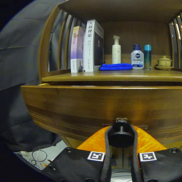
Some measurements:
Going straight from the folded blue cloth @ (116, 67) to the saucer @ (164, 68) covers 23.6cm.
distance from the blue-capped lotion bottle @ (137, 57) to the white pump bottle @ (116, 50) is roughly 10.5cm
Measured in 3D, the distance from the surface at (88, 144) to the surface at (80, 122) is 8.0cm.
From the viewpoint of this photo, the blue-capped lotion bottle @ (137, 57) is 36.9cm away.
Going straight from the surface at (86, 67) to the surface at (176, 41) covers 46.4cm.
